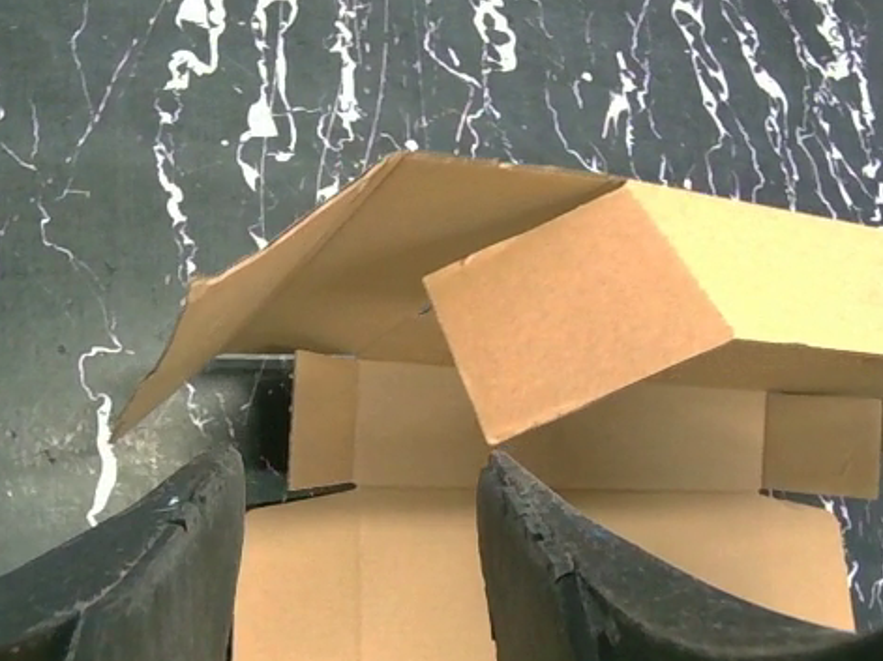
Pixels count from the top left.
The flat cardboard @ [359, 660] is at a depth of 351 mm.
